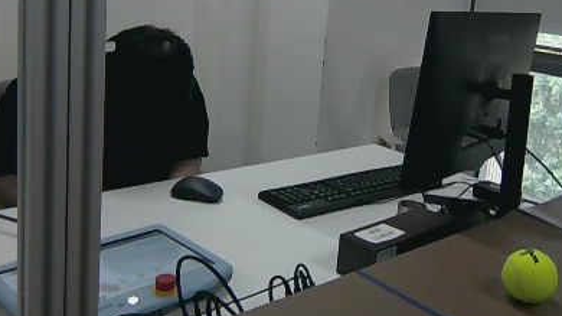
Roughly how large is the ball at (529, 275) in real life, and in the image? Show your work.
Real size: about 6.6 cm
Edge pixels: (529, 248), (529, 302)
Size in the image = 302 - 248 = 54 px
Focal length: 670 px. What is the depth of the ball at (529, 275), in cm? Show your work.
Depth = focal length * real size / size in the image = 670 * 6.6 / 54 = 81.9 cm
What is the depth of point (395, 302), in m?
0.83
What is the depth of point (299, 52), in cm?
261.8
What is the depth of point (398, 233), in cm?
113.8
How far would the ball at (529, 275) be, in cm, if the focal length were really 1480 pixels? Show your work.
Depth = focal length * real size / size in the image = 1480 * 6.6 / 54 = 180.9 cm
